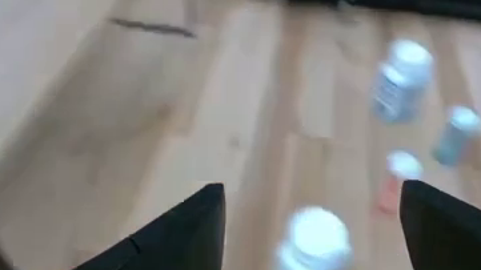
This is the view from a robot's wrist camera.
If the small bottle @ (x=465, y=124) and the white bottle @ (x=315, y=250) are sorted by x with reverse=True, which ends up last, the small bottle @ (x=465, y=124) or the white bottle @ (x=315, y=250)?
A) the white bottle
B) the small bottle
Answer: A
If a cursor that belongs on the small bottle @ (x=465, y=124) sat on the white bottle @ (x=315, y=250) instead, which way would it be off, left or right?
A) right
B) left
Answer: B
